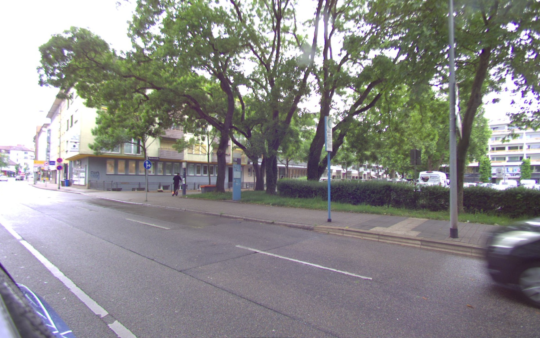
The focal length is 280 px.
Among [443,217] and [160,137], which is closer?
[443,217]

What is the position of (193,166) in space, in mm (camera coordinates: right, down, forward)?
(-11738, -423, 43168)

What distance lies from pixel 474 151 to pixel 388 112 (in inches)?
1427

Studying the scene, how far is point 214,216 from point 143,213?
11.2 ft

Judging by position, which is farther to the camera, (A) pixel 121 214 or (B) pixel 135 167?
(B) pixel 135 167

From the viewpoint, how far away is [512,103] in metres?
13.0

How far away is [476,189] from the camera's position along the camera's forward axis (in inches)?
447

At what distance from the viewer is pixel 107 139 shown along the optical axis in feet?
82.2

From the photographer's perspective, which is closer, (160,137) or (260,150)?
(260,150)

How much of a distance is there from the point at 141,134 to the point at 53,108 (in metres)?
47.1

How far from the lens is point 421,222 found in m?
8.80

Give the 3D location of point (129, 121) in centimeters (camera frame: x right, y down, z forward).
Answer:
(-1309, -427, 2601)

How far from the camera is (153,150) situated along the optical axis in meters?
36.8

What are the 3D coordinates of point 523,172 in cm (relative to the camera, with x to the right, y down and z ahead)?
(6197, 92, 6972)

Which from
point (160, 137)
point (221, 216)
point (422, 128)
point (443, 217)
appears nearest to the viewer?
point (443, 217)

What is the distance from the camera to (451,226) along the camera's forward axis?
322 inches

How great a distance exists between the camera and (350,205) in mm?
13186

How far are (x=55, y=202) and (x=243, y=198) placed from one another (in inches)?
446

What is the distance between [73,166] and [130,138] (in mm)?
17740

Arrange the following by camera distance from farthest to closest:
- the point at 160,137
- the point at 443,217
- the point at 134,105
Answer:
the point at 160,137, the point at 134,105, the point at 443,217

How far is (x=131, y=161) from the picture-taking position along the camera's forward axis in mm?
35534

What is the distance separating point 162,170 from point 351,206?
106 feet

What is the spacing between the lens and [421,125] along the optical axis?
24.4 metres
